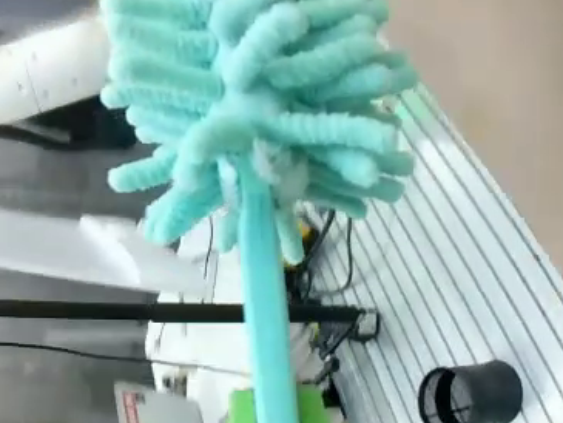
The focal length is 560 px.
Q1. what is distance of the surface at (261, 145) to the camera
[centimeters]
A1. 13.1

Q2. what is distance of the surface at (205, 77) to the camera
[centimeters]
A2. 13.6

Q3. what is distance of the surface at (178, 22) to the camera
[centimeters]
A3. 14.2

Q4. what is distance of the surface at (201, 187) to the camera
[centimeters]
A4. 13.9

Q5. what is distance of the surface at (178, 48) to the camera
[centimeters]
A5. 13.9

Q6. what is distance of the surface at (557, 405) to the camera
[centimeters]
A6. 48.8

